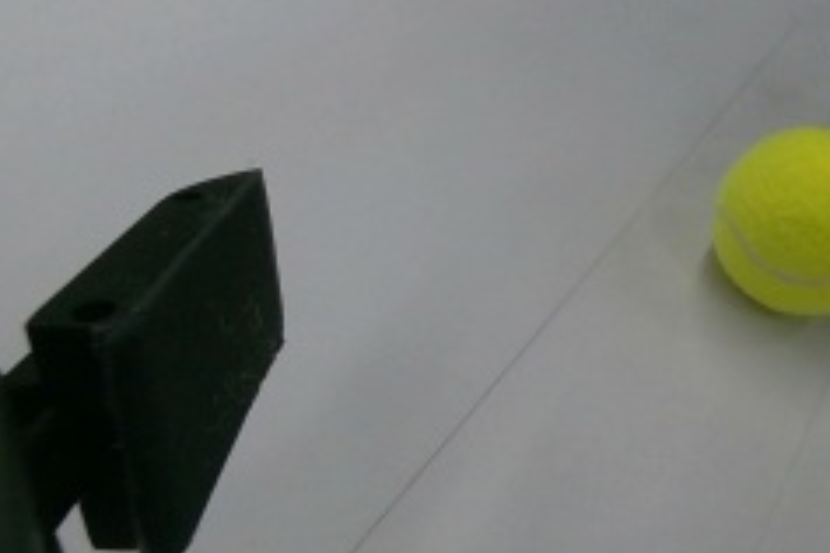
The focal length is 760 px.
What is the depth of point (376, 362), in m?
0.24
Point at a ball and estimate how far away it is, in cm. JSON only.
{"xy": [803, 218], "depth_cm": 24.2}
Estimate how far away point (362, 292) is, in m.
0.25
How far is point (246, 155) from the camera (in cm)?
28.3
